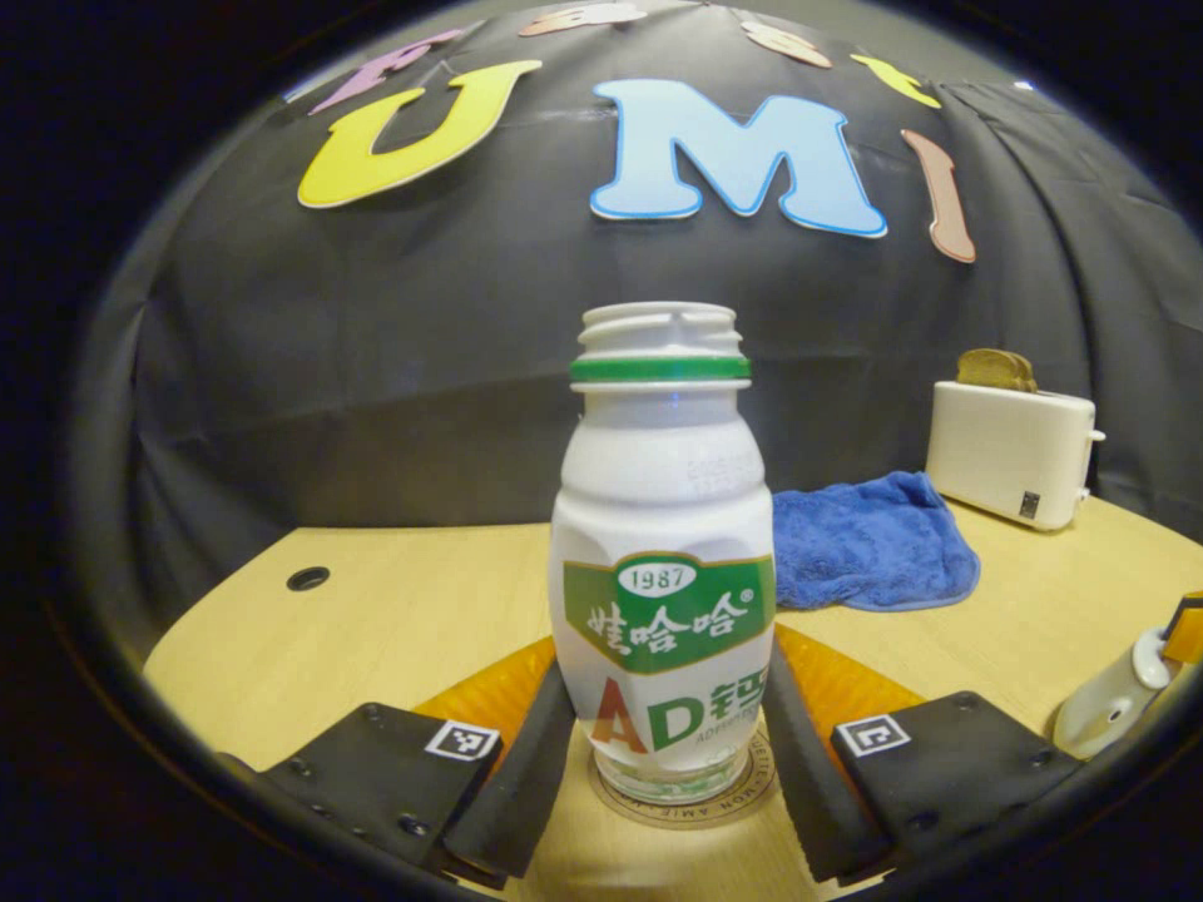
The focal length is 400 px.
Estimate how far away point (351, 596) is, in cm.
26.8
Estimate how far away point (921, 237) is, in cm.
40.2
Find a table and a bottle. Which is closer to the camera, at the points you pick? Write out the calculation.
Table: at (381, 615), depth ≈ 25.0 cm
Bottle: at (663, 550), depth ≈ 7.4 cm
Comparison: 7.4 < 25.0
Closer: bottle
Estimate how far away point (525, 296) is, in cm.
36.3
